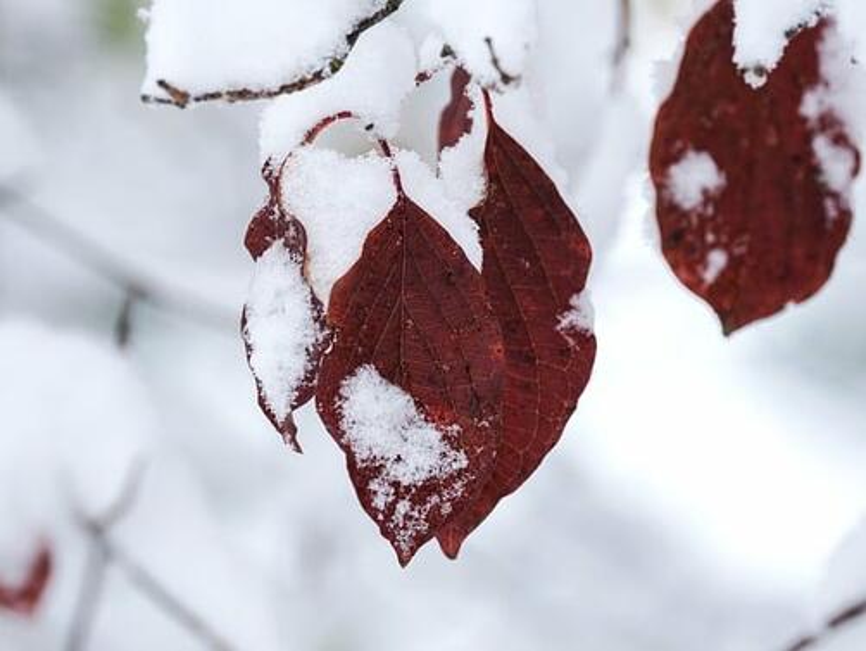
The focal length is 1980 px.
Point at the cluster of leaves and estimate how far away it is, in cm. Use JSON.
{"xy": [452, 337], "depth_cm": 28.2}
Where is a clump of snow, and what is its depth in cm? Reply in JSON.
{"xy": [399, 451], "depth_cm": 28.3}
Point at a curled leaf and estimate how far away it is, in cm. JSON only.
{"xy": [528, 316], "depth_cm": 29.1}
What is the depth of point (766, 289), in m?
0.304
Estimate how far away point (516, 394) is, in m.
0.291
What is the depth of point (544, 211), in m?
0.291
